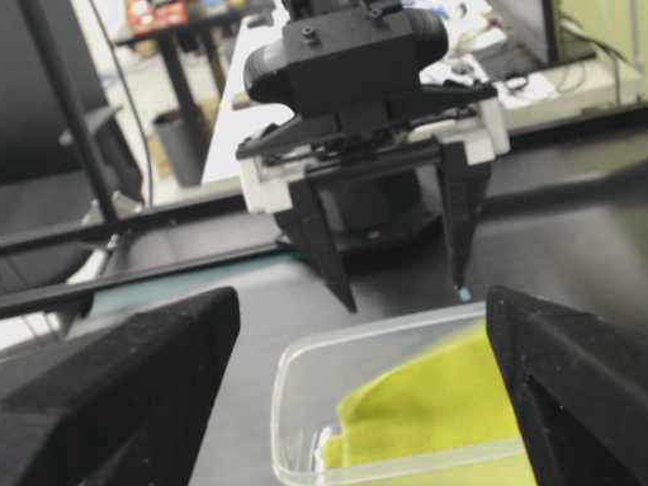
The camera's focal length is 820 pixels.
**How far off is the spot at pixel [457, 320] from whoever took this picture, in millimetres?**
Maybe 593mm.

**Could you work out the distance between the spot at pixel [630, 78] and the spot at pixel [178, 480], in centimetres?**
About 115.3cm, straight-line.

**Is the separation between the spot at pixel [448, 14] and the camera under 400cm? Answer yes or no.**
Yes.

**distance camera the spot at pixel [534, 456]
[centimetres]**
12.7cm from the camera.

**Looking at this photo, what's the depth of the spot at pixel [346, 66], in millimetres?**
367mm from the camera.

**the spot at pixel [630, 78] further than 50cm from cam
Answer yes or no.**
Yes.

